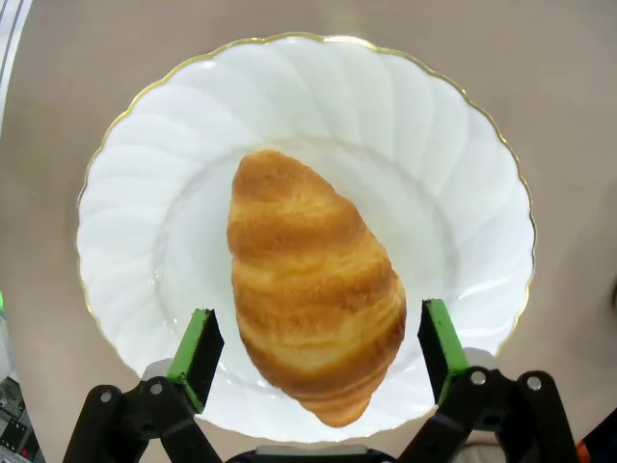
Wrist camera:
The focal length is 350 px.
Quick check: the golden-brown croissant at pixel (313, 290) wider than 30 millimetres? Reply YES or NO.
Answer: YES.
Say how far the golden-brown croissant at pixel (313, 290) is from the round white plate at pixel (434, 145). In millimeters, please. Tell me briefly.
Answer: Just about 71 millimetres.
